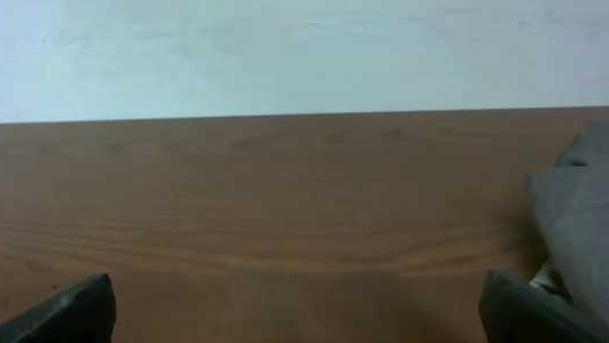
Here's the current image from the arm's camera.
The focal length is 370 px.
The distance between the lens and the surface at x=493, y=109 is 60.5 centimetres.
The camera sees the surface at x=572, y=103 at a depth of 59.4 centimetres.
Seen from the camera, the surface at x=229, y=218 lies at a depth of 39.5 centimetres.
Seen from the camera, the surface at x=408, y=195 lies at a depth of 41.7 centimetres.
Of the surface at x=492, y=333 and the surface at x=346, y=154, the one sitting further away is the surface at x=346, y=154.
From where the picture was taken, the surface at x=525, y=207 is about 39.0 centimetres away.
